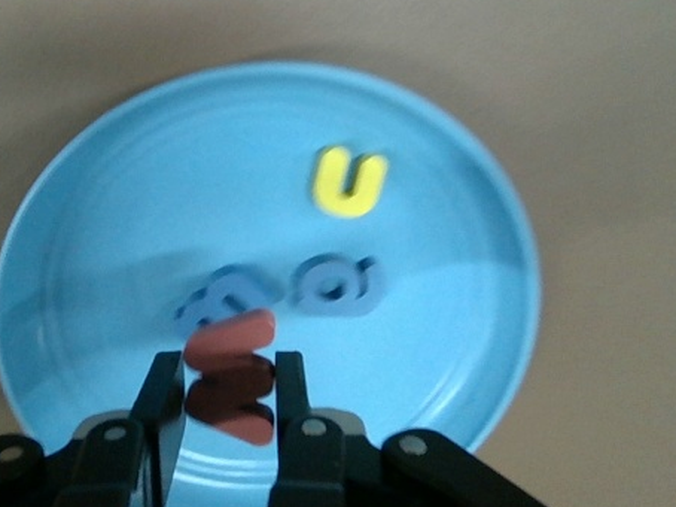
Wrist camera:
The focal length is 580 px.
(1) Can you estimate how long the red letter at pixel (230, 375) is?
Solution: 28mm
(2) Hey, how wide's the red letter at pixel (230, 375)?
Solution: 18mm
